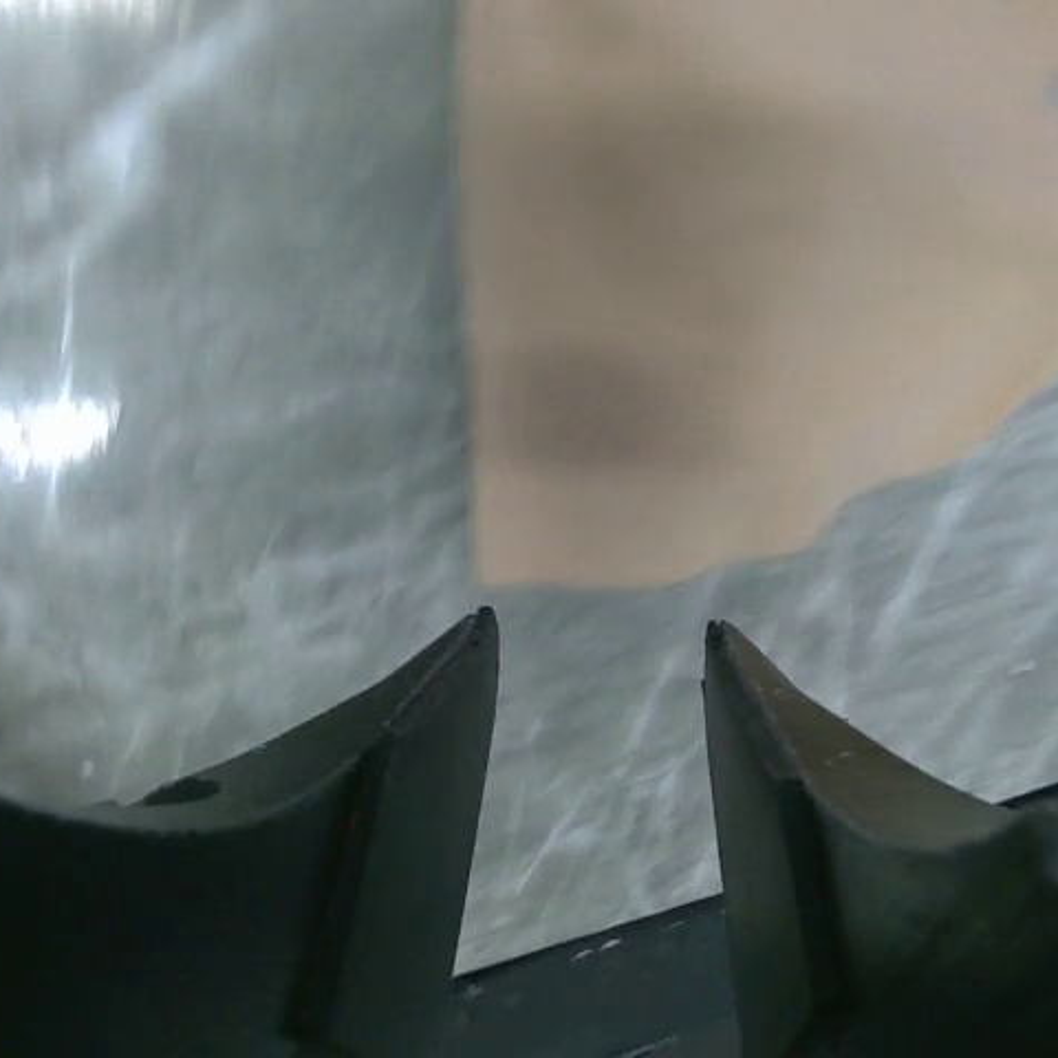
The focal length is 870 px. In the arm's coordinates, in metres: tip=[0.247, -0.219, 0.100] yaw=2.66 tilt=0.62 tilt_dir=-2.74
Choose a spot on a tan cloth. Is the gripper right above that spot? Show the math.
Tan cloth: at (785, 243)
Where the gripper would land: (470, 474)
Offset right in the picture ≈ 0.089 m
Offset up in the picture ≈ 0.054 m
Picture right, in the arm's axes = (cos(yaw), sin(yaw)) = (cos(2.66), sin(2.66)) = (-0.886, 0.463)
Picture up, in the arm's axes = (-sin(yaw), cos(yaw)) = (-0.463, -0.886)
Move = offset right × picture right + offset up × picture up = 0.089 × (-0.886, 0.463) + 0.054 × (-0.463, -0.886) = (-0.104, -0.007) m
New position = tip + move = (0.247, -0.219) + (-0.104, -0.007) = (0.143, -0.226) m
Length of the move = √((-0.104)² + (-0.007)²) = 0.104 m
Lined up (within 0.02 m)? 0.104 ≥ 0.02, so no
